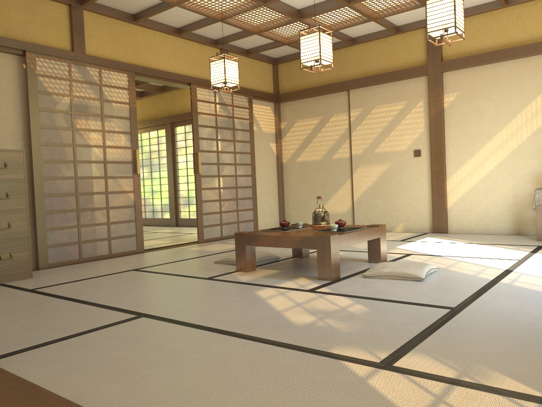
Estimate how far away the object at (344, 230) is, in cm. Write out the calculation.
Endpoints: (316, 231), (366, 228)
Physical size ~ 43.8 cm
Apparent size = sqrt((366 - 316)**2 + (231 - 228)**2) = 50 px
Focal length ~ 470 px
Depth = focal length * physical size / apparent size = 470 * 43.8 / 50 = 411.7 cm
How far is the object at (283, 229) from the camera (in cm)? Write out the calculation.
Endpoints: (261, 231), (310, 226)
Physical size ~ 46.6 cm
Apparent size = sqrt((310 - 261)**2 + (231 - 226)**2) = 49 px
Depth = focal length * physical size / apparent size = 470 * 46.6 / 49 = 447.0 cm
